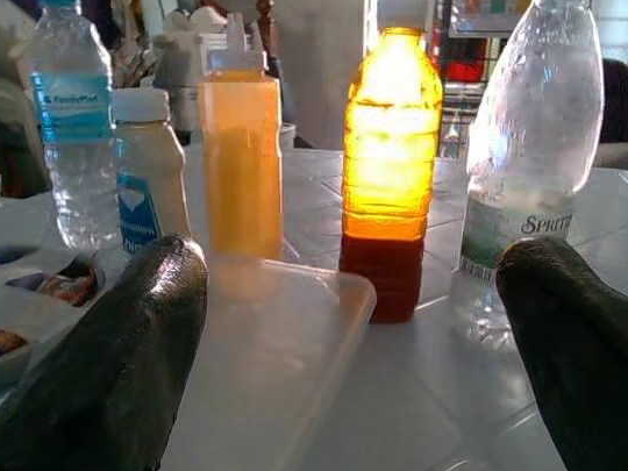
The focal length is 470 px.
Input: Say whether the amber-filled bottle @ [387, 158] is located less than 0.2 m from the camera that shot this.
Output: no
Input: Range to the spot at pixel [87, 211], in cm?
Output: 40.7
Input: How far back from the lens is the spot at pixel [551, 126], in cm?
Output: 25.3
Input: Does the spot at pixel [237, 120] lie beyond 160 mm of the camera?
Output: yes
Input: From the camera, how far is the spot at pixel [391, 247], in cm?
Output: 31.2
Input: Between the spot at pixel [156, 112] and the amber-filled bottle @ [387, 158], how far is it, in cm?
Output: 16.9
